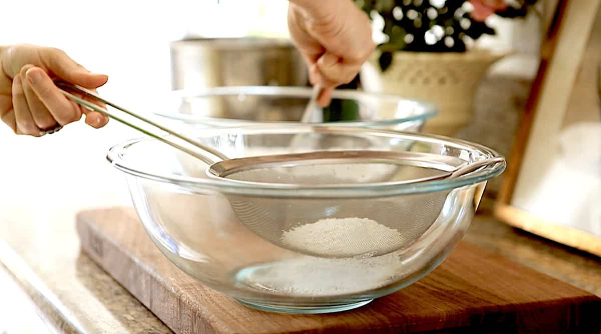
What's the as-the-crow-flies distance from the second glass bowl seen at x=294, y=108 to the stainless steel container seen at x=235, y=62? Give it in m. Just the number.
0.20
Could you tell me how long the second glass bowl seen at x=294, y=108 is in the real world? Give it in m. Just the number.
0.29
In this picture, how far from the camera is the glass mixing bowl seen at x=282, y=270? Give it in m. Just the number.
0.77
